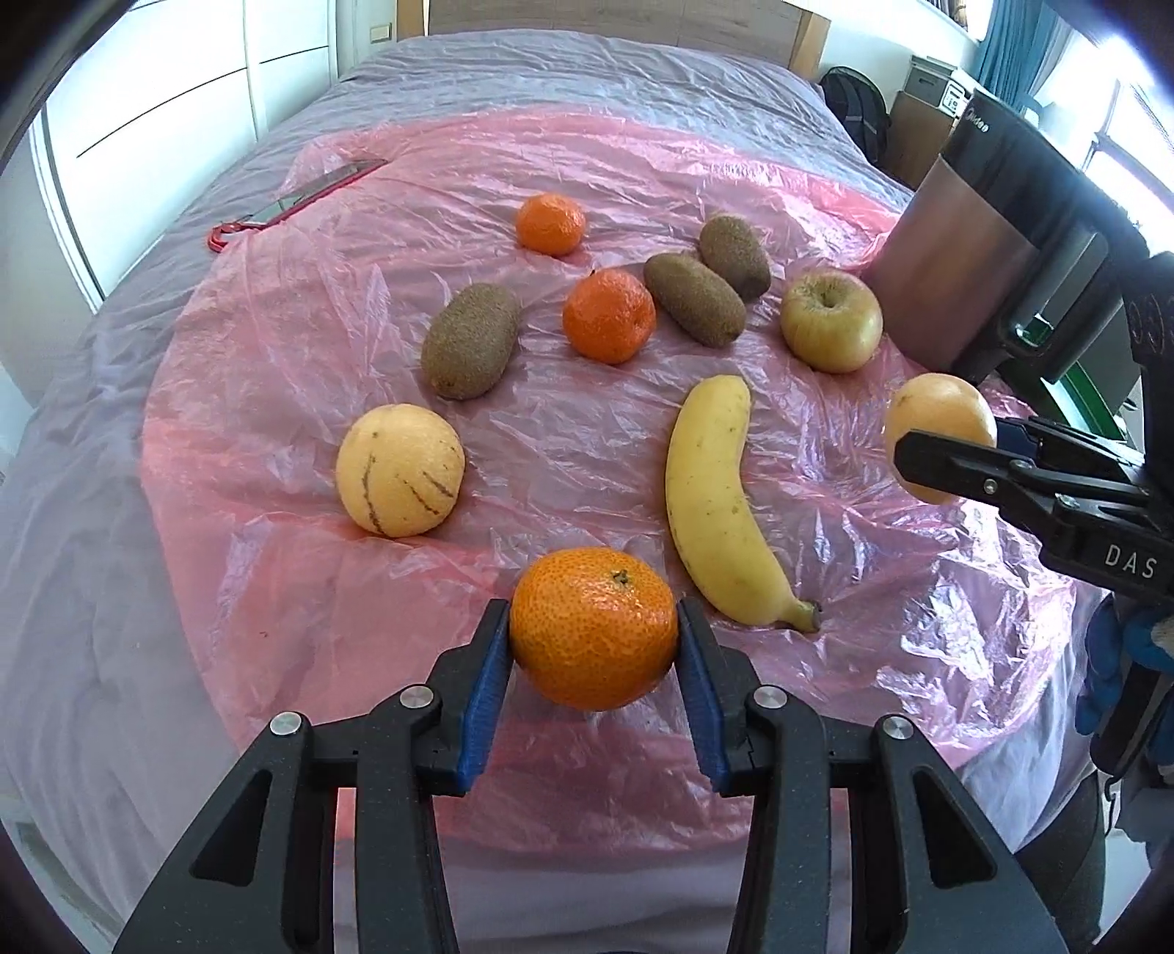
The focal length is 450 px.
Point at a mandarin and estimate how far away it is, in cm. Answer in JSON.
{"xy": [593, 628], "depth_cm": 9.7}
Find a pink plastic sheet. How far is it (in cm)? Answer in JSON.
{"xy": [294, 368], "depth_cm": 18.6}
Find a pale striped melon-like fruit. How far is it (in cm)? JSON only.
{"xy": [400, 470], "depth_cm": 14.9}
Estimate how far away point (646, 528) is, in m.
0.176
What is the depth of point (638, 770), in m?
0.115
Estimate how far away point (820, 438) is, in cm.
19.6
